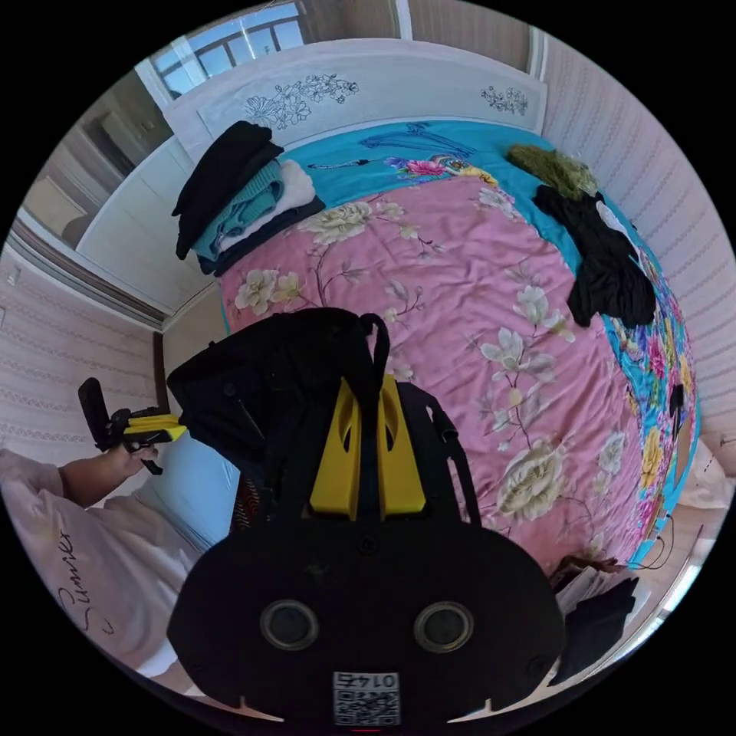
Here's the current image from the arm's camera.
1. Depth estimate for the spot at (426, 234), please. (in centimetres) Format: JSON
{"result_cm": 40.8}
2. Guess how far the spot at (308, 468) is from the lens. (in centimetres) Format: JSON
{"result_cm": 7.0}
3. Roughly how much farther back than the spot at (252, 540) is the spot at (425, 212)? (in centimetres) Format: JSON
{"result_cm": 38.3}
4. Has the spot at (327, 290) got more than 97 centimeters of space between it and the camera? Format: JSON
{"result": false}
